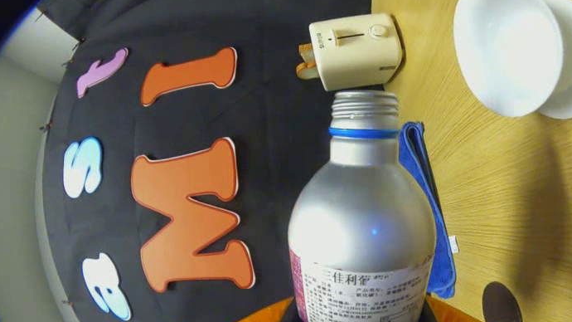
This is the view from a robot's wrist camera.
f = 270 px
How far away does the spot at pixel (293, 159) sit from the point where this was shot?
23.7 in
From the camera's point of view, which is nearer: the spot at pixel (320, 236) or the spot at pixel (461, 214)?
The spot at pixel (320, 236)
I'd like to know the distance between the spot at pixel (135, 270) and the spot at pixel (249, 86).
24.3 in
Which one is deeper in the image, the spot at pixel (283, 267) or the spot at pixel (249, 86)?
The spot at pixel (249, 86)
